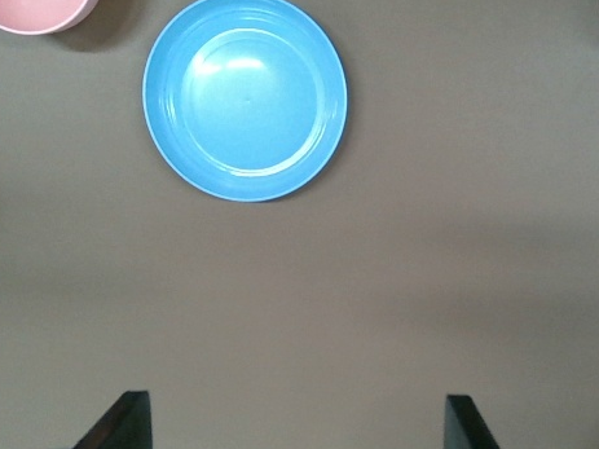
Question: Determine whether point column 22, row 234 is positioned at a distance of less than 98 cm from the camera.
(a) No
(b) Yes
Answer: b

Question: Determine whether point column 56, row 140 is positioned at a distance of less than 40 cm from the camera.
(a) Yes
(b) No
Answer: b

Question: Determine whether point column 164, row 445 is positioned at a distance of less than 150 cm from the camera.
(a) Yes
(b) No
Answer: a

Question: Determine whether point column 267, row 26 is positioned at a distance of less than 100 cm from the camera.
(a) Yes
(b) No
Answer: a

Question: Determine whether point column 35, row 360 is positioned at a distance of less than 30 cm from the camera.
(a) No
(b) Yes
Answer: a

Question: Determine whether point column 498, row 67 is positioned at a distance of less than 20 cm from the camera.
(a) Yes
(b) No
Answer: b

